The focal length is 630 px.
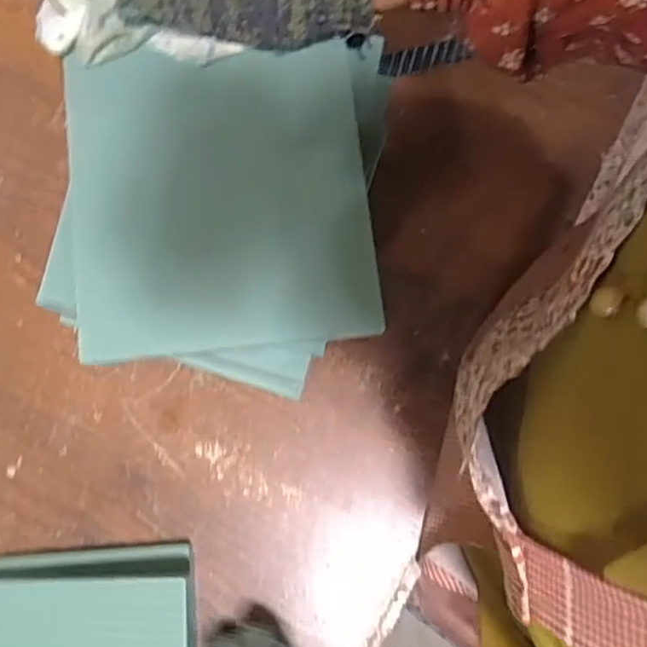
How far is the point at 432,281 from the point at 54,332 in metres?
0.225

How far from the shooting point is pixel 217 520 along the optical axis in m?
0.348

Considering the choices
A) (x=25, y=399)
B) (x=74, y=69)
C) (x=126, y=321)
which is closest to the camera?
(x=126, y=321)

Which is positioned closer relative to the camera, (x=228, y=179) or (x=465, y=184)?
(x=228, y=179)

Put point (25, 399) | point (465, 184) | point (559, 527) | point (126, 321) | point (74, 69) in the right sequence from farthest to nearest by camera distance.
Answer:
1. point (465, 184)
2. point (25, 399)
3. point (74, 69)
4. point (126, 321)
5. point (559, 527)

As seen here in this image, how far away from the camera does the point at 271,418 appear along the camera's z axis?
0.361 m

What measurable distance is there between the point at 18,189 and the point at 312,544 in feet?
0.901

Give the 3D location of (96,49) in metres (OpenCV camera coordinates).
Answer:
(-0.114, -0.138, 0.315)

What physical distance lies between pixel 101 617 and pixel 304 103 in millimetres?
272

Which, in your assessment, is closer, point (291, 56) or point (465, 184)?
point (291, 56)

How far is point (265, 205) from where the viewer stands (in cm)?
30.5

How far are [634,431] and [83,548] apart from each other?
28.2 centimetres

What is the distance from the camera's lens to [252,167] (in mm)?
310

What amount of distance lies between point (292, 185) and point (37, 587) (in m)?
0.235

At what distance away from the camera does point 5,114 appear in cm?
39.2

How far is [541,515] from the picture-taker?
0.710ft

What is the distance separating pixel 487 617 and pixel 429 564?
4.0 centimetres

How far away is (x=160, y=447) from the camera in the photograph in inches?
13.94

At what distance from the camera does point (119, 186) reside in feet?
0.998

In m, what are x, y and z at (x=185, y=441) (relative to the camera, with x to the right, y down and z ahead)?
(-0.079, 0.068, 0.355)

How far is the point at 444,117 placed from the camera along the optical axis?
0.405 m

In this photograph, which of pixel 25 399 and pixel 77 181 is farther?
pixel 25 399

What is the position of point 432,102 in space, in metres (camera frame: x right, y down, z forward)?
(0.069, -0.140, 0.406)
